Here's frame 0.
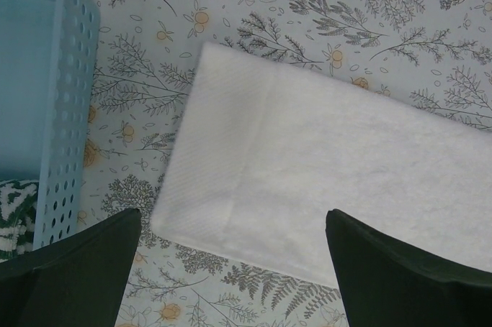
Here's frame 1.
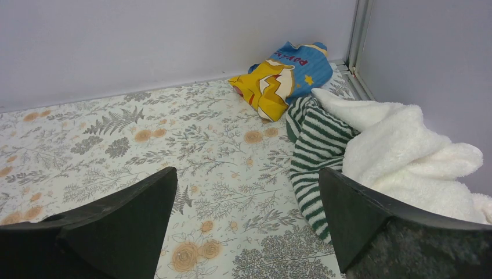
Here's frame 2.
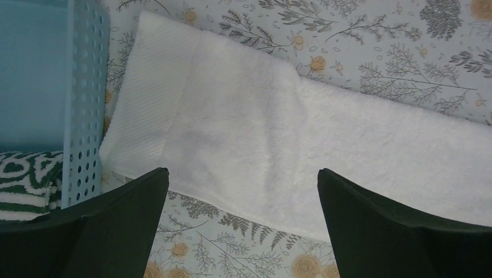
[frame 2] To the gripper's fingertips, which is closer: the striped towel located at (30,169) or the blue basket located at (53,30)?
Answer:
The striped towel.
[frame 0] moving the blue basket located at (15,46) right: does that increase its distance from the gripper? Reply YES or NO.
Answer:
NO.
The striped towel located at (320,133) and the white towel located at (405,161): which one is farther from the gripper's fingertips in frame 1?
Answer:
The striped towel.
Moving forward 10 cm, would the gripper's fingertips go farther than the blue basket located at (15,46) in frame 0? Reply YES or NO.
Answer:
NO.
